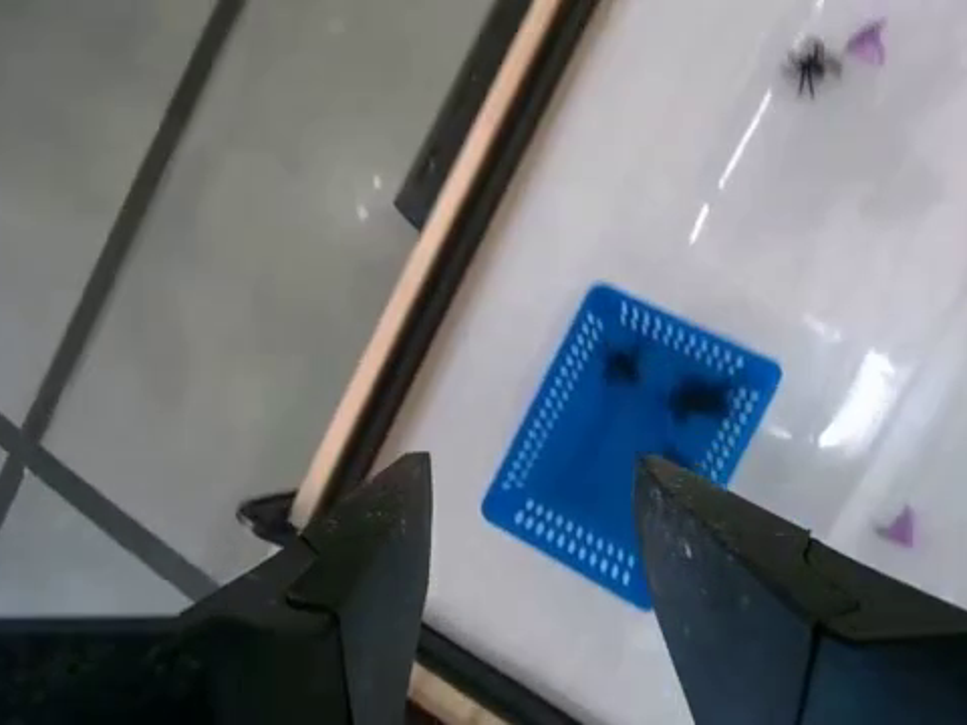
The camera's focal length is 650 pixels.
- If the purple decoration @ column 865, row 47 were slid left in the camera's view with the gripper held still, would the two get closer?
A. yes B. no
- A
- Would a small pan to the right move the purple decoration closer to the edge of the picture?
A. no B. yes
- A
